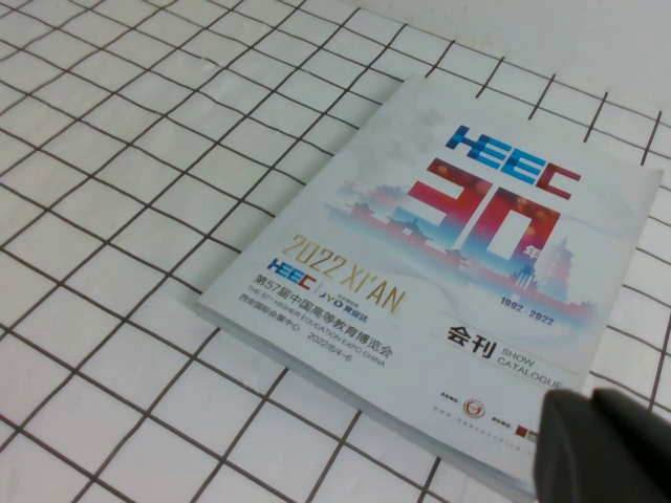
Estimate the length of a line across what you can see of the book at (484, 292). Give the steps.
True size ≈ 21.7 cm
Opposite edges: (286, 207), (599, 342)
Size in the image = √((599 - 286)² + (342 - 207)²) = 341 px
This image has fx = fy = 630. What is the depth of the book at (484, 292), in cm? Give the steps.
Depth = focal length × true size / size in the image = 630 × 21.7 / 341 = 40.1 cm
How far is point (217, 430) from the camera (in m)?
0.344
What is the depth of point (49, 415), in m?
0.341
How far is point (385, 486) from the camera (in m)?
0.334
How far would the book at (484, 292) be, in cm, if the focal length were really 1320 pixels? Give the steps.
Depth = focal length × true size / size in the image = 1320 × 21.7 / 341 = 84.0 cm
